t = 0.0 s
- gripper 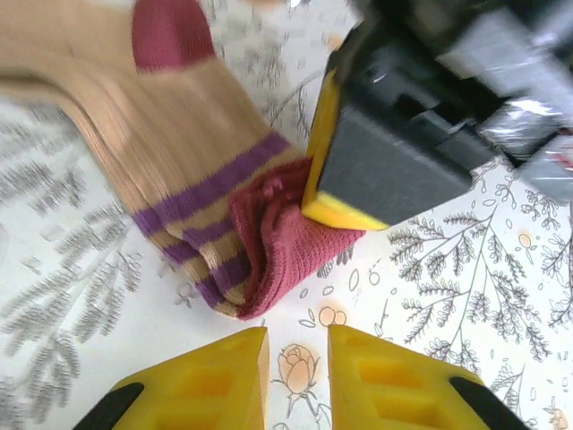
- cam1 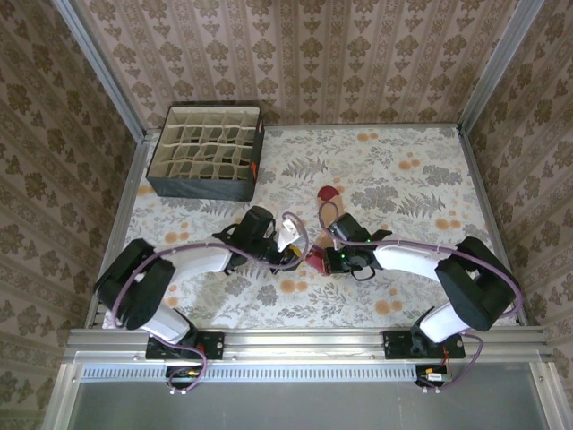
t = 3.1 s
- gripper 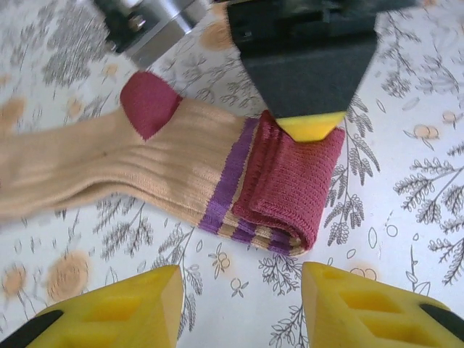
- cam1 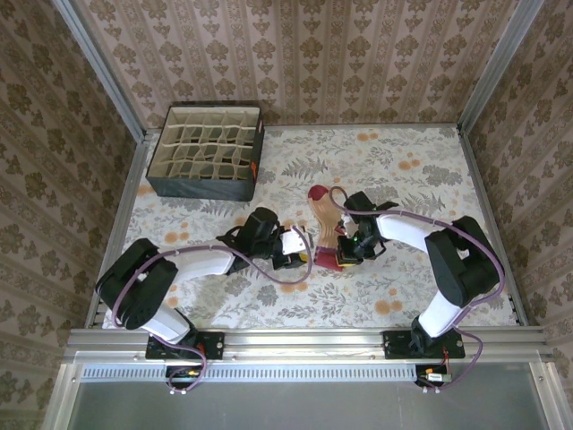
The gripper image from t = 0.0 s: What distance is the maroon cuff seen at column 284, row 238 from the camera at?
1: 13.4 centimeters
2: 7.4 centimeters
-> 1
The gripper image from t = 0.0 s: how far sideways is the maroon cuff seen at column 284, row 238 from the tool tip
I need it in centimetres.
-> Left by 0.4 centimeters
